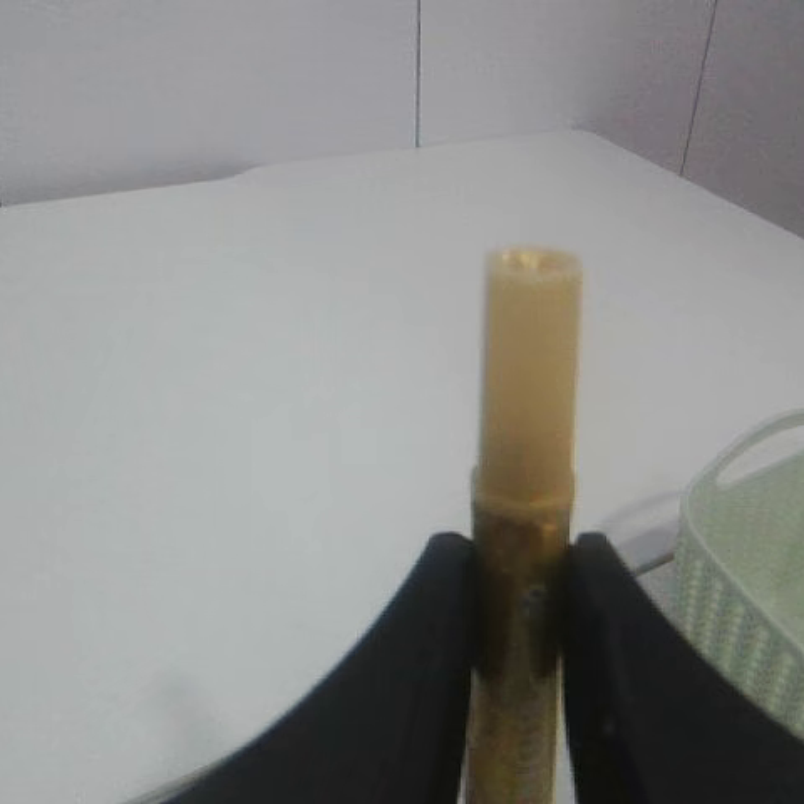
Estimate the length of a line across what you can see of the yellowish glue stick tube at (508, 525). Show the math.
True span ≈ 1.3 cm
Edge pixels: (473, 524), (570, 528)
Span in pixels = √((570 − 473)² + (528 − 524)²) = 97 px
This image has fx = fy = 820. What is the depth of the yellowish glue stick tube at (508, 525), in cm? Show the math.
Distance = focal length × true span ÷ span in pixels = 820 × 1.3 ÷ 97 = 11.0 cm
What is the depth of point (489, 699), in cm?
11.5
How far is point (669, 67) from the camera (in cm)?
99.7
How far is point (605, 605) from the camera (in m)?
0.095
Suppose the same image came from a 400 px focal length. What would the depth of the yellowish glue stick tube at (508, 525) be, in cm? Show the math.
Distance = focal length × true span ÷ span in pixels = 400 × 1.3 ÷ 97 = 5.4 cm
